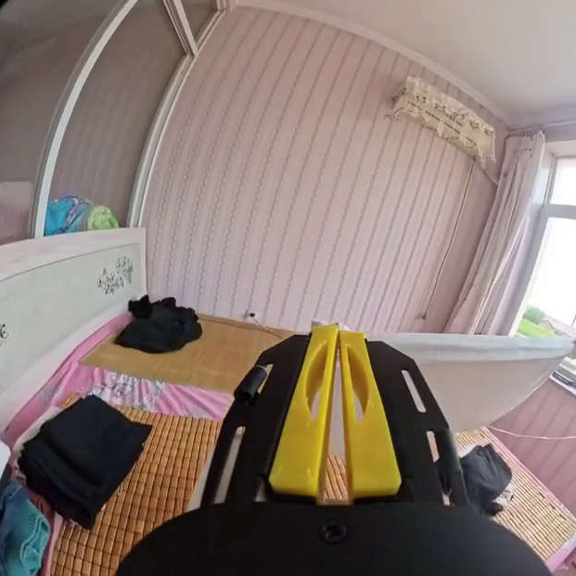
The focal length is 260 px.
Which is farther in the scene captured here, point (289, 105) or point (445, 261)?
point (445, 261)

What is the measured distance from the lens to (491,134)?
164.2 centimetres

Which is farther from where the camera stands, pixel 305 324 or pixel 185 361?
pixel 305 324

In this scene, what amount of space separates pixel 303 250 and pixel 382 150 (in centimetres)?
103.8

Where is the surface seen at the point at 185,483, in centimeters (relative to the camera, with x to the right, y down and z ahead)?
(-35.8, 59.2, 66.2)

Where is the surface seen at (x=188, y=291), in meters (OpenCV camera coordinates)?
(-0.802, 0.014, 2.077)

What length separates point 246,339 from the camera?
1.865 m

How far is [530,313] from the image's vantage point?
1.724m

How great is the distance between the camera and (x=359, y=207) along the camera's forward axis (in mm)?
2017

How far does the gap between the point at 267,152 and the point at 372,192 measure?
867mm

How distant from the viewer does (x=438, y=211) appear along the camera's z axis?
2.059 meters

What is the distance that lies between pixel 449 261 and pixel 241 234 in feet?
6.236

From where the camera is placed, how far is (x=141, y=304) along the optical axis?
1.735 m

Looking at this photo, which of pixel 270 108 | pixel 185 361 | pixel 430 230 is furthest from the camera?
pixel 430 230

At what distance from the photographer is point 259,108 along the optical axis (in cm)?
173.8

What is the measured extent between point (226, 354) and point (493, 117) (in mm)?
3175

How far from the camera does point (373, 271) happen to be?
2192 mm

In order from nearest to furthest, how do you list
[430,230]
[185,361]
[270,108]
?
[185,361] < [270,108] < [430,230]

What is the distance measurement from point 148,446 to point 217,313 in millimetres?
1428

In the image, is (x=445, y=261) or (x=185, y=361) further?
(x=445, y=261)

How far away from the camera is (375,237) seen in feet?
6.896

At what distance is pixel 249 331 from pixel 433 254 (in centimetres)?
177.3

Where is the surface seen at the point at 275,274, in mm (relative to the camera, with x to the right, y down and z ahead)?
(-105, -112, 2120)
